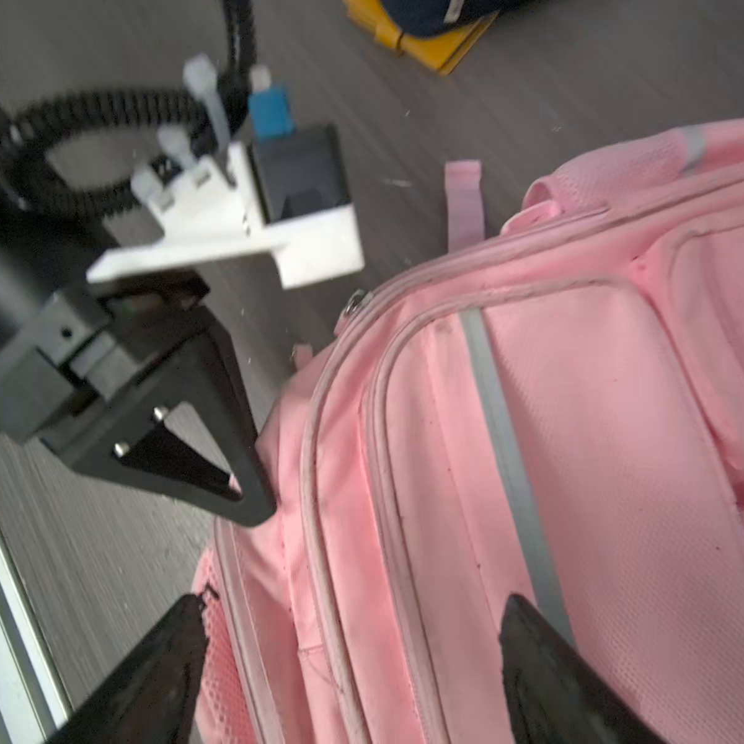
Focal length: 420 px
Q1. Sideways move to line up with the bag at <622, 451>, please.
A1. Right by 4.4 inches

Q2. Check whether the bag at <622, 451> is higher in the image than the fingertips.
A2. Yes

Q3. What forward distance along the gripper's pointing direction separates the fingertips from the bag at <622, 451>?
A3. Roughly 3.0 inches

